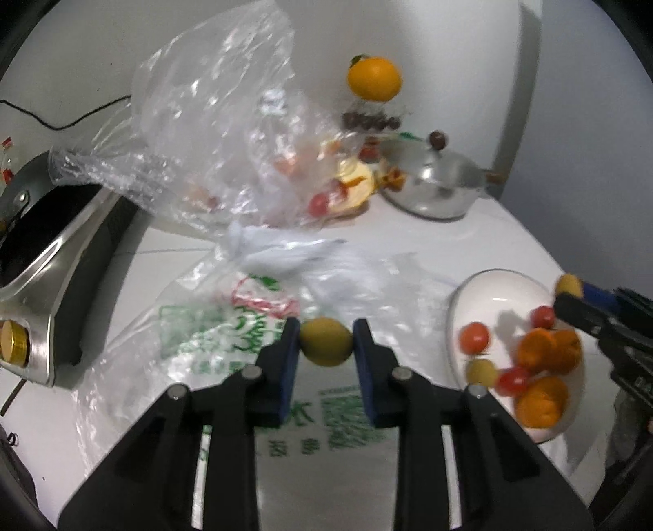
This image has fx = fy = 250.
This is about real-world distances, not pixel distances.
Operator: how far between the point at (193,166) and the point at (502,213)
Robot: 469 mm
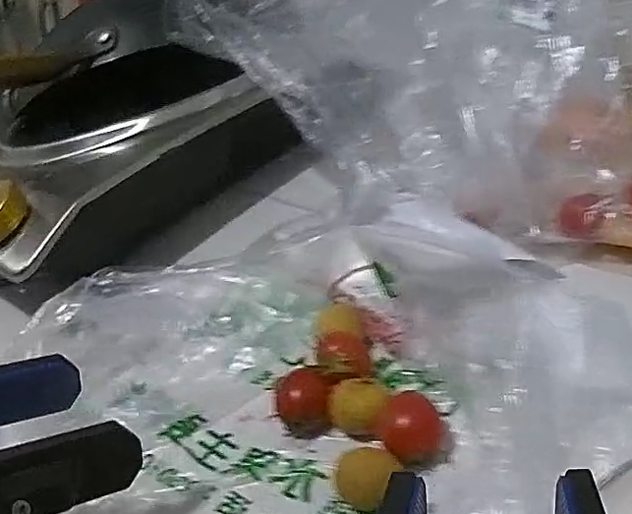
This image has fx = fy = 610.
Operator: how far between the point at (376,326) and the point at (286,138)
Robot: 283 mm
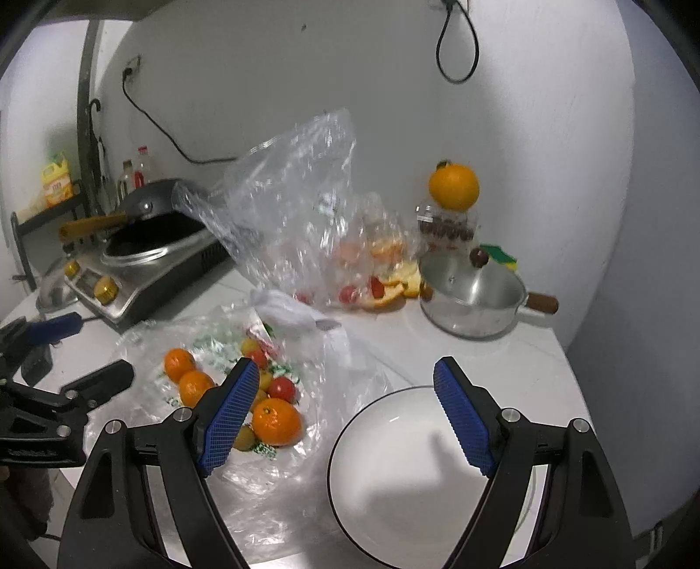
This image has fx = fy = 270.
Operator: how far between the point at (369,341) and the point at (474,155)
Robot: 464 mm
